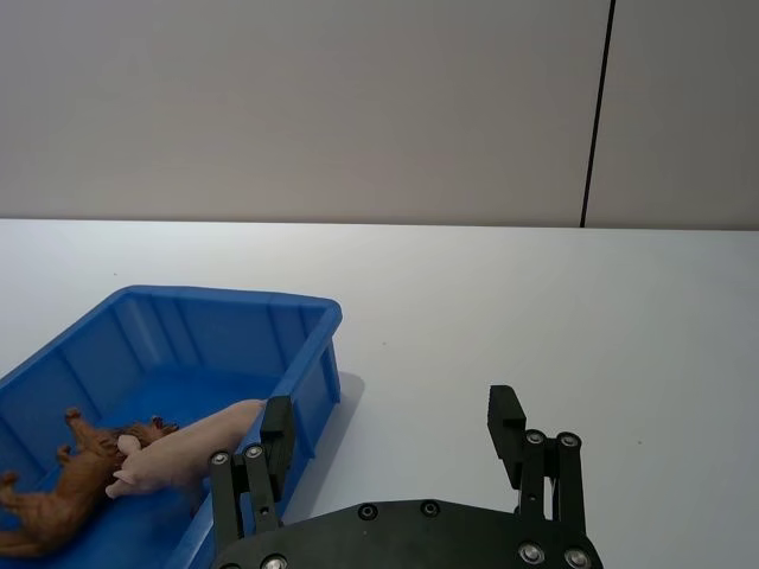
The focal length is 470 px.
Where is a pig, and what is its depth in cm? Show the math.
Pixel: (174, 461)
Opposite edges: (180, 429), (197, 488)
Apparent size = √((197 - 180)² + (488 - 429)²) = 61 px
Real size ≈ 3.3 cm
Depth = focal length · real size / apparent size = 470 · 3.3 / 61 = 25.4 cm
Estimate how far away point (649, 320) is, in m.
0.366
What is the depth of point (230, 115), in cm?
53.1
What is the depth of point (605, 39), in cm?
40.9
